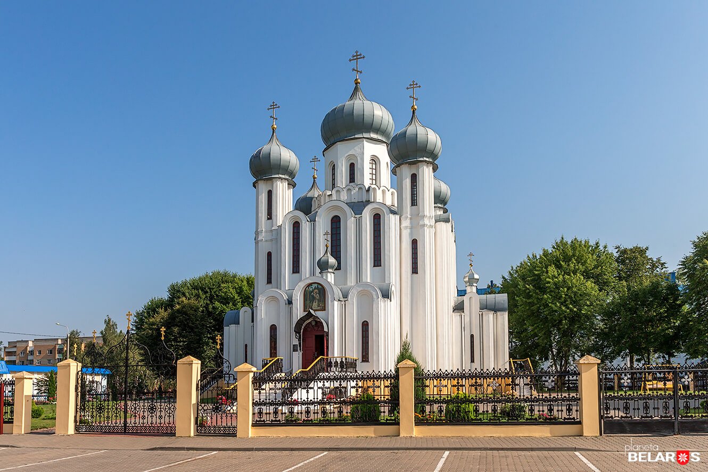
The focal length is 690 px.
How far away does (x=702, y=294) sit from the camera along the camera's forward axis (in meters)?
30.1

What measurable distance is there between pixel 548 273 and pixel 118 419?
25.3 metres

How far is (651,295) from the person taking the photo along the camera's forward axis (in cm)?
3384

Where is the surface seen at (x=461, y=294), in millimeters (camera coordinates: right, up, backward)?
(11771, -6336, -75875)

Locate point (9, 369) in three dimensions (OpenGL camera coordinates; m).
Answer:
(-20.54, -7.93, -41.41)

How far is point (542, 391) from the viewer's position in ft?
59.1

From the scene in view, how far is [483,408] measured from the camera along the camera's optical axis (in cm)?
1650

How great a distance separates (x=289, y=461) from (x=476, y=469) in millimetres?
3683

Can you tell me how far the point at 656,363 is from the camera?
37844 mm

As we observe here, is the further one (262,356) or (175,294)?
(175,294)

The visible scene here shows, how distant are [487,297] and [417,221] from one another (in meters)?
6.65

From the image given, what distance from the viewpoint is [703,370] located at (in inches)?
589

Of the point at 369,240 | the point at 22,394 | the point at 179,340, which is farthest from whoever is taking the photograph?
the point at 179,340

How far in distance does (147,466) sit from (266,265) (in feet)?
72.5

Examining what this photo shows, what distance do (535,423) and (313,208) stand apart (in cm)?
2339

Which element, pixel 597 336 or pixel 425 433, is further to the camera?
pixel 597 336

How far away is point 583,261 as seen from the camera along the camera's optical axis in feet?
130

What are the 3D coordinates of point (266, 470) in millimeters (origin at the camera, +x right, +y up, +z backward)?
(-1535, -4106, -12180)

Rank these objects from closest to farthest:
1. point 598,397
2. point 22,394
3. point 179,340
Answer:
point 598,397
point 22,394
point 179,340

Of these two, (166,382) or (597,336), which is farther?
(597,336)

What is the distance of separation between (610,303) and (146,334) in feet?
95.5

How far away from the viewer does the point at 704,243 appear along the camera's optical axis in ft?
101
